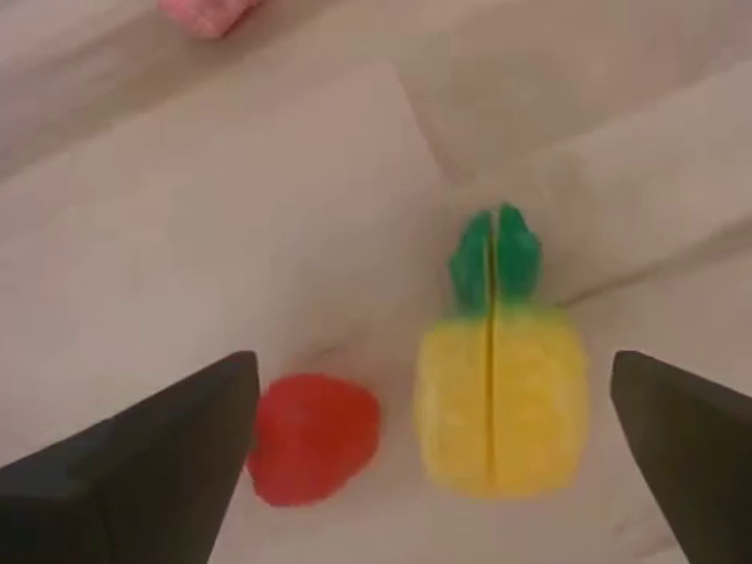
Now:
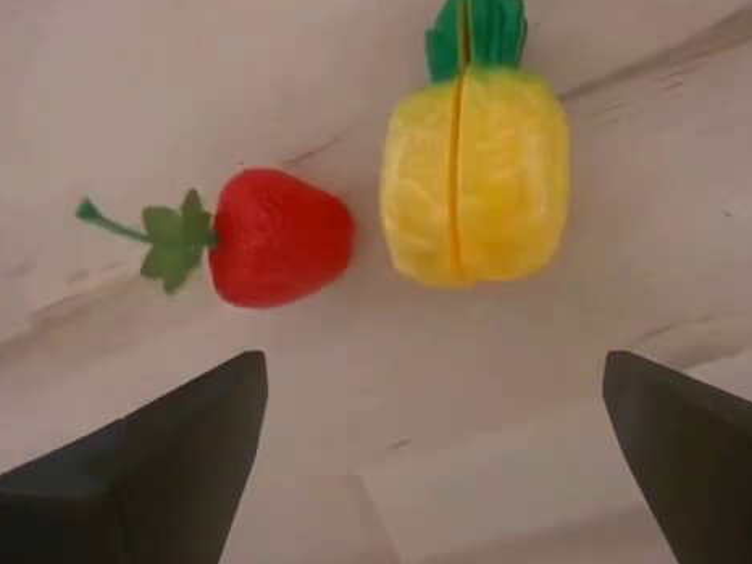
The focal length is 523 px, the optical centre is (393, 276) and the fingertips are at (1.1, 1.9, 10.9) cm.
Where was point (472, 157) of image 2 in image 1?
[505, 392]
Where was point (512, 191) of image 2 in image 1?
[544, 426]
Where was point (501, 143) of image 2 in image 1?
[530, 380]
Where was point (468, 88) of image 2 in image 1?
[498, 329]
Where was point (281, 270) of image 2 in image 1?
[319, 477]
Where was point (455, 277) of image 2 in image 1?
[489, 492]
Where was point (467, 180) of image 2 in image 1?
[502, 413]
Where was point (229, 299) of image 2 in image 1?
[269, 502]
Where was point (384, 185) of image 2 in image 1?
[421, 408]
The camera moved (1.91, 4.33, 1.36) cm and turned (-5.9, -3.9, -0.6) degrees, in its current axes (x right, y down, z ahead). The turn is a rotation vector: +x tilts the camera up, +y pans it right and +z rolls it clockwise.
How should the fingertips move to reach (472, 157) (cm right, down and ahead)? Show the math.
Same point in image 1: (505, 392)
Lens distortion: small
With the camera's turn undone = (505, 392) rotated by (5.9, 3.9, 0.6) degrees = (540, 339)
Shift in y = 339 - 157 = 182 px
Pixels from centre = 339 - 276 = 63 px
Depth = (focal length * move down - pixels from centre * move ahead) / shift = (523 * 4.33 - 63 * 1.36) / 182 = (2264.59 - 85.68) / 182 = 2178.91 / 182 = 12.0 cm
Right of the camera = (x - centre x) * depth / focal length = (472 - 393) * 12.0 / 523 = 1.8 cm
Down from the camera = (y - centre y) * depth / focal length = (157 - 276) * 12.0 / 523 = -2.7 cm
Offset = (right, down, depth) - fingertips = (1.8, -2.7, 12.0) - (1.1, 1.9, 10.9) = (0.7, -4.6, 1.1) cm
Would closing now pinch that exact spot? no
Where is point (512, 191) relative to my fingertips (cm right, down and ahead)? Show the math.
Same point in image 1: (544, 426)
Lens distortion: small
With the camera's turn undone = (544, 426) rotated by (5.9, 3.9, 0.6) degrees = (578, 374)
Shift in y = 374 - 191 = 183 px
Pixels from centre = 374 - 276 = 98 px
Depth = (focal length * move down - pixels from centre * move ahead) / shift = (523 * 4.33 - 98 * 1.36) / 183 = (2264.59 - 133.28) / 183 = 2131.31 / 183 = 11.6 cm
Right of the camera = (x - centre x) * depth / focal length = (512 - 393) * 11.6 / 523 = 2.6 cm
Down from the camera = (y - centre y) * depth / focal length = (191 - 276) * 11.6 / 523 = -1.9 cm
Offset = (right, down, depth) - fingertips = (2.6, -1.9, 11.6) - (1.1, 1.9, 10.9) = (1.5, -3.8, 0.7) cm
Would closing now pinch that exact spot? no
